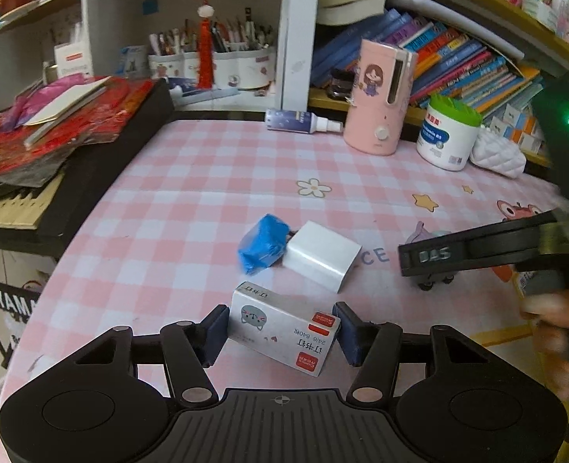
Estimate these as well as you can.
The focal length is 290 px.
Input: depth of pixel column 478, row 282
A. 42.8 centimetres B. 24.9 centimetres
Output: B
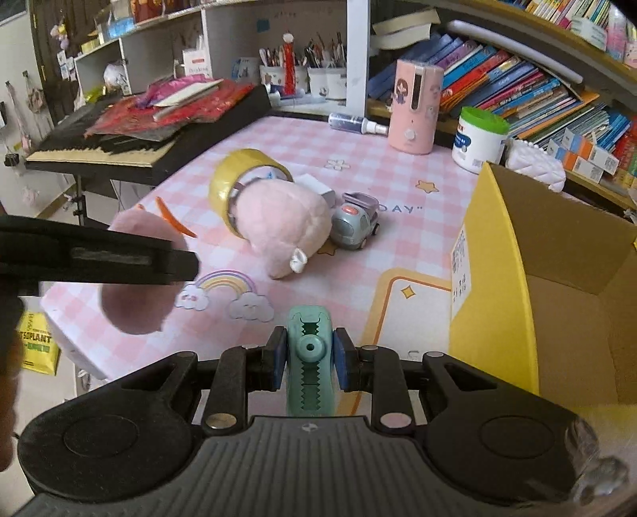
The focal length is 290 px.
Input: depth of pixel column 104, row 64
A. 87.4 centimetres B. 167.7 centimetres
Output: A
